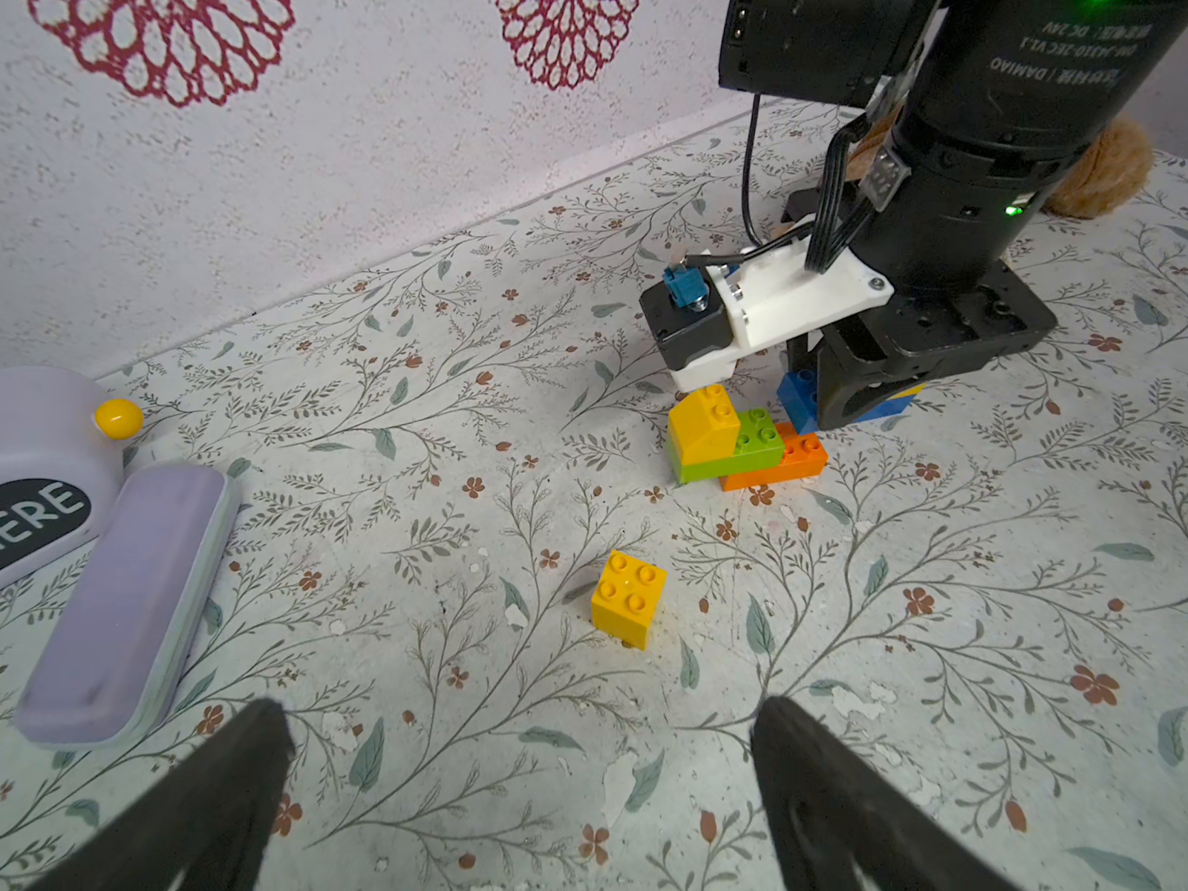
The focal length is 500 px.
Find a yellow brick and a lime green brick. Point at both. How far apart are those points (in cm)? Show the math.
Yellow brick: at (629, 586), depth ≈ 26.9 cm
Lime green brick: at (757, 443), depth ≈ 29.5 cm
Gap across the image ≈ 10.9 cm
Depth gap = 29.5 - 26.9 = 2.6 cm
Straight-line distance = √(gap across the image² + depth gap²) = √(10.9² + 2.6²) = 11.2 cm
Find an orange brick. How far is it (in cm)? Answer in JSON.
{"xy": [807, 456], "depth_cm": 31.0}
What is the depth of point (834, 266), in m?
0.206
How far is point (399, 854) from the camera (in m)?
0.245
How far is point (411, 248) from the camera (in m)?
0.577
